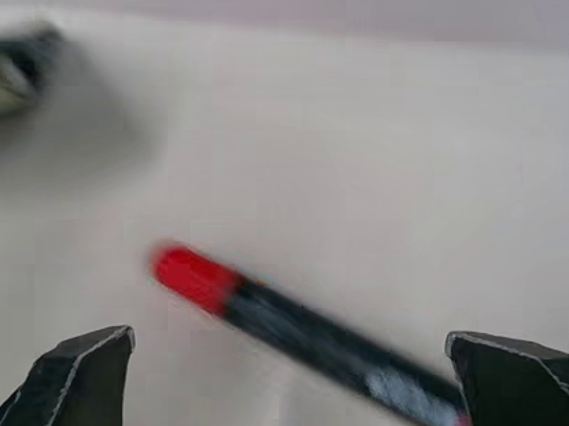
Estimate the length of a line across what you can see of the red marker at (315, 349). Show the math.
Physical size ≈ 1.7 cm
Edge pixels: (306, 366), (331, 320)
Apparent size = √((331 − 306)² + (366 − 320)²) = 52 px
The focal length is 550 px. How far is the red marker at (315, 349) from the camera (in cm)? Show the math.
Depth = focal length × physical size ÷ apparent size = 550 × 1.7 ÷ 52 = 18.0 cm
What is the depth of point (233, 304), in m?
0.19
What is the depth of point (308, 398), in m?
0.19
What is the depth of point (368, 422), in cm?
18.2
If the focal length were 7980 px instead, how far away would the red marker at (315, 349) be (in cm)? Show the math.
Depth = focal length × physical size ÷ apparent size = 7980 × 1.7 ÷ 52 = 260.9 cm
